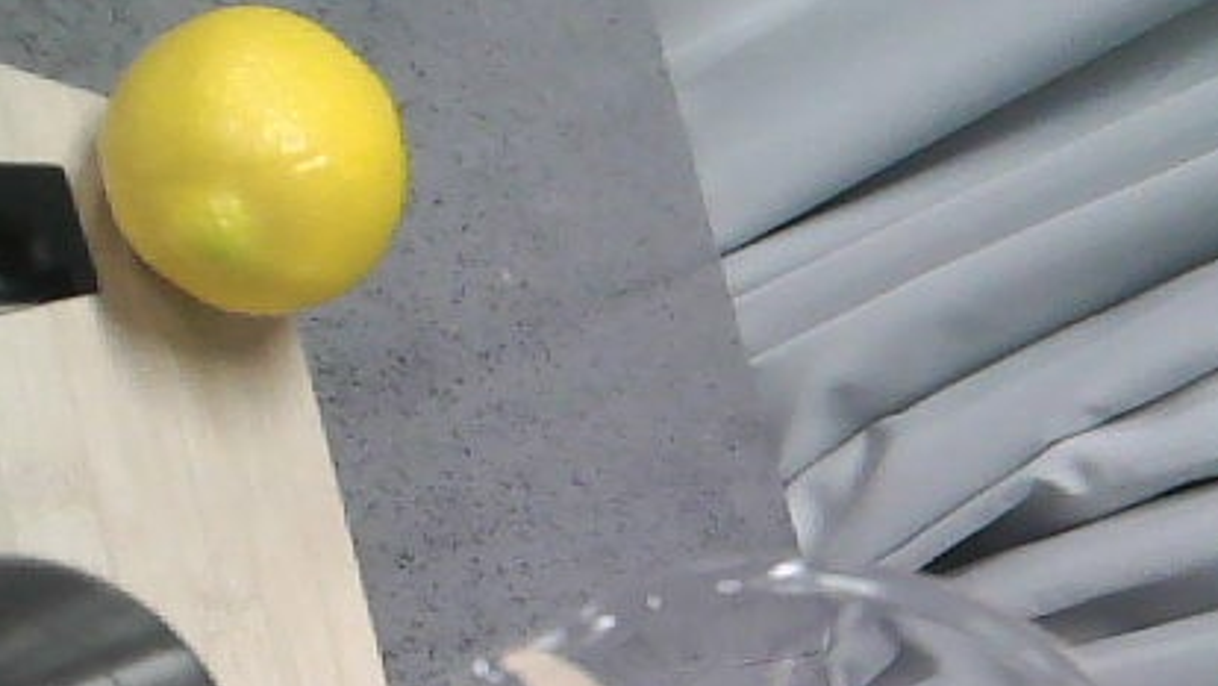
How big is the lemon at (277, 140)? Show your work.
Physical size ≈ 6.8 cm
Endpoints: (152, 267), (360, 58)
Size in the image = sqrt((360 - 152)^2 + (267 - 58)^2) = 295 px
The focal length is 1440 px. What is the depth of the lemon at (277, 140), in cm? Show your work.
Distance = focal length * physical size / size in the image = 1440 * 6.8 / 295 = 33.2 cm
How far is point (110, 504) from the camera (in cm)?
31.8
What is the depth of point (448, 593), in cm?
44.4
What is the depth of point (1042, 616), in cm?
64.0
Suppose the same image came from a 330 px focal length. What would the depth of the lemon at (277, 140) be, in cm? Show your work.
Distance = focal length * physical size / size in the image = 330 * 6.8 / 295 = 7.6 cm
